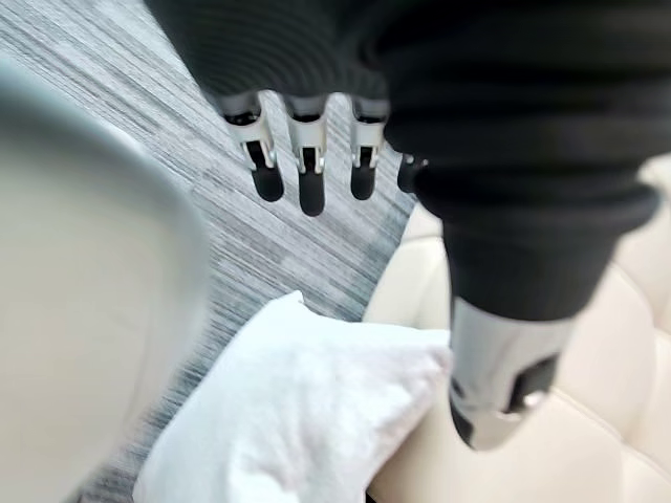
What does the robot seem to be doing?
The robot seems to be reaching over a sofa or padded seat, perhaps to handle something on it, but the exact task isn't clear.
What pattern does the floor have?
The floor has a streaky pattern of lighter and darker grey lines.
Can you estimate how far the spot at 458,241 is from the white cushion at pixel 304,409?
~0.292 m
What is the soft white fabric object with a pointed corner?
A white pillow or cushion
